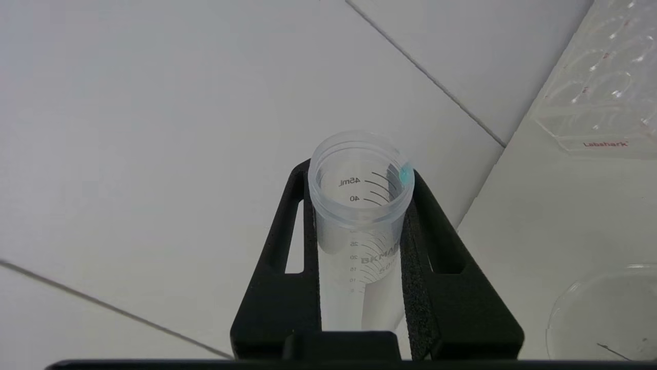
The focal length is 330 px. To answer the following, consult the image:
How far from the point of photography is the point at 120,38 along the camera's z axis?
0.29m

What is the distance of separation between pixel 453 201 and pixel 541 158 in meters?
0.11

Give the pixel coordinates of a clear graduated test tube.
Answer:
[359, 221]

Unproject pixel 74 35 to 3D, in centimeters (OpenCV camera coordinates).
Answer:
(-21.5, -12.6, 28.1)

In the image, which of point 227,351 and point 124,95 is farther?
point 227,351

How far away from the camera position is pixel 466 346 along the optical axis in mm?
62

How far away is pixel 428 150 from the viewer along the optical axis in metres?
0.41

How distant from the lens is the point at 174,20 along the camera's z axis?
0.30m

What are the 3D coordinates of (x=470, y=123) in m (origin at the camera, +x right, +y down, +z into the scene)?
(0.189, -0.076, 0.427)

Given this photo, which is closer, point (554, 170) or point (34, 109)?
point (34, 109)

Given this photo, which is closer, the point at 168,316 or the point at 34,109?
the point at 34,109

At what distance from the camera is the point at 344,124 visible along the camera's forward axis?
0.37 meters

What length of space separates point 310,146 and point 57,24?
9.66 inches

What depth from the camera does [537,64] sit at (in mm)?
446

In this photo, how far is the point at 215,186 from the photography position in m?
0.34

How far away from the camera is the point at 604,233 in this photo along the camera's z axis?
0.29 meters

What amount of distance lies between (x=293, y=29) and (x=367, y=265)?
297 millimetres

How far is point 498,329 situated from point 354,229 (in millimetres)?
46
